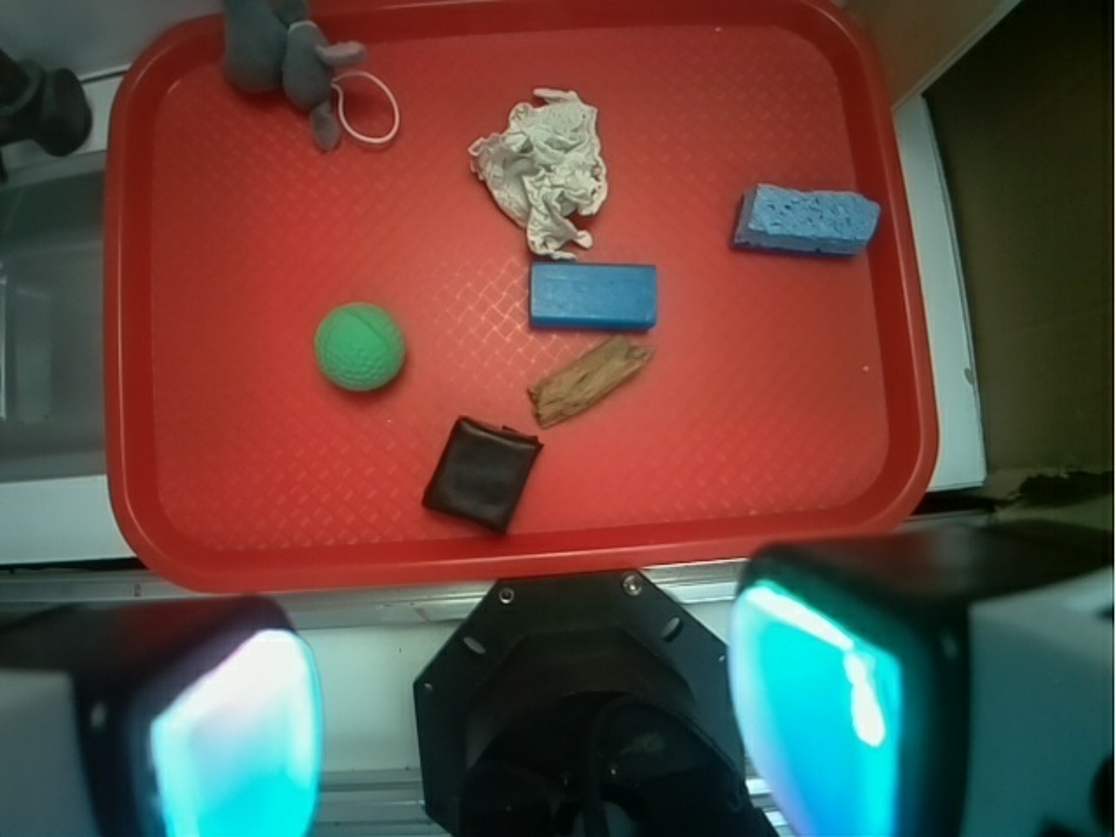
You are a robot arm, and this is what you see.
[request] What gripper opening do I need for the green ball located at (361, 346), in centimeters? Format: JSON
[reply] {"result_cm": 4.1}
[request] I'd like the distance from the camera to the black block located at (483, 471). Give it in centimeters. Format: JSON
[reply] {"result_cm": 26.8}
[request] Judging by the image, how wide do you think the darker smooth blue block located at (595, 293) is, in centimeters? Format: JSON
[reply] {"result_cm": 3.2}
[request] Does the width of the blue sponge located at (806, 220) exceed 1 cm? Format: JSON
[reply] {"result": true}
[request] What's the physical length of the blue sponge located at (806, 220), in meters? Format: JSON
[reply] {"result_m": 0.068}
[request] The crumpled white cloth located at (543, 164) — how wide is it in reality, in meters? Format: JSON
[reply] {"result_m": 0.057}
